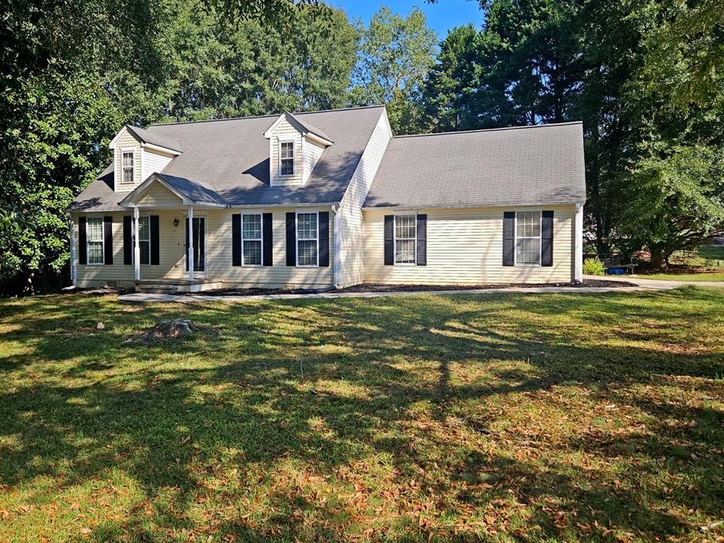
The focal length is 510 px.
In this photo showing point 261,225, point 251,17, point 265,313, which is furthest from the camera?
point 261,225

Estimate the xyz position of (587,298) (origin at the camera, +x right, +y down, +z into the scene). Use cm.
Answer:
(504, 60, 1161)

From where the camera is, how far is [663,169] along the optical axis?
17230mm

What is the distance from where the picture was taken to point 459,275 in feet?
51.7

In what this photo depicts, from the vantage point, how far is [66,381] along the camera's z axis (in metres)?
5.80

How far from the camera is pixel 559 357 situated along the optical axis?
6.52 meters

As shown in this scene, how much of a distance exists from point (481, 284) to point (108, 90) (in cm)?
1982

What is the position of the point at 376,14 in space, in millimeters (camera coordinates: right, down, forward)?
(1014, -18414, 36112)

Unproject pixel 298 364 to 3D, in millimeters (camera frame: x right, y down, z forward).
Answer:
(-802, 1169, 6437)

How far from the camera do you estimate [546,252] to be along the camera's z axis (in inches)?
590

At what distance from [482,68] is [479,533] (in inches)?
1303

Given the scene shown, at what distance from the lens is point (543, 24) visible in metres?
28.6

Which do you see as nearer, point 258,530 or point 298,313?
point 258,530

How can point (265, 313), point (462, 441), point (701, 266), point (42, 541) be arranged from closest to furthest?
point (42, 541), point (462, 441), point (265, 313), point (701, 266)

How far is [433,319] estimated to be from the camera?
943 cm

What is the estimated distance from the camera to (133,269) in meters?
17.0

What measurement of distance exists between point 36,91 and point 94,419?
6.22 meters

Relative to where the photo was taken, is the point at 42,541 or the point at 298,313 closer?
the point at 42,541

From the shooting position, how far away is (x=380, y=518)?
123 inches

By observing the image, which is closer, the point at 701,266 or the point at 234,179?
the point at 234,179

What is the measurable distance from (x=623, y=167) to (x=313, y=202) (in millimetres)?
13808

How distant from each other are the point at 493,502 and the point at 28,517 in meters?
2.88

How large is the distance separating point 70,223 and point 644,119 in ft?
70.3
